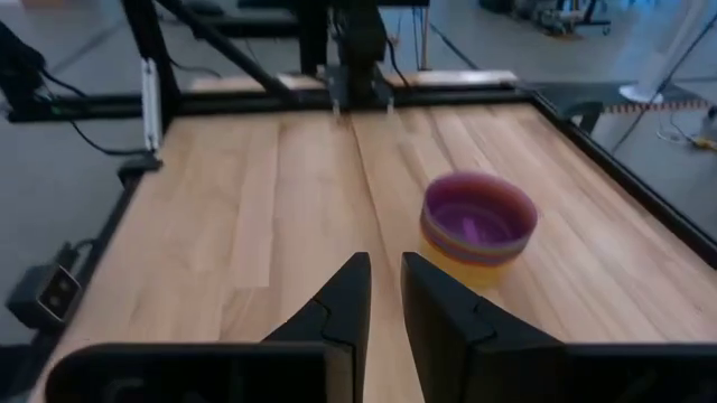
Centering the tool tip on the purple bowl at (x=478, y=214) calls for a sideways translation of 13.9 cm to the right.
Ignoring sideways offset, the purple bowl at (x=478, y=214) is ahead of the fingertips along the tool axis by 31.6 cm.
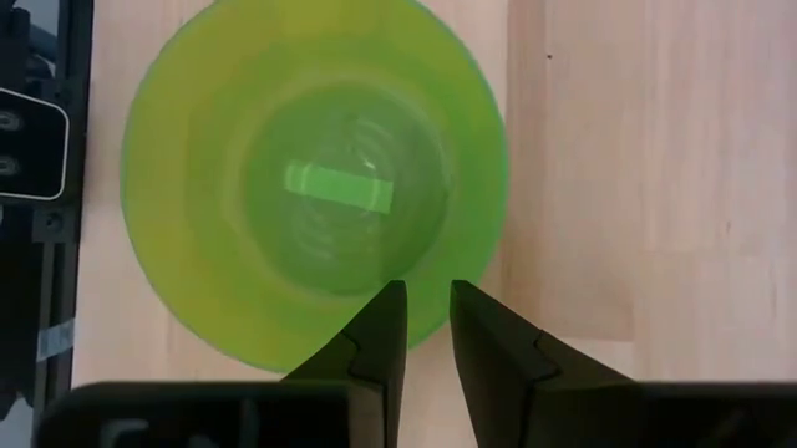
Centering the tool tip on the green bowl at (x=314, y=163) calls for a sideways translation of 4.4 cm to the left.
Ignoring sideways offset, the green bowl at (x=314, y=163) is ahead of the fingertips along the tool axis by 6.6 cm.
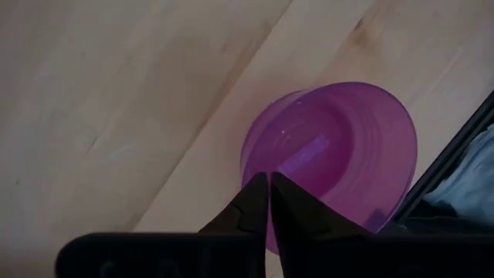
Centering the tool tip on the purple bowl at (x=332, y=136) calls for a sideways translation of 5.0 cm to the right.
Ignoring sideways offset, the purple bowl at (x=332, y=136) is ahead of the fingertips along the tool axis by 7.5 cm.
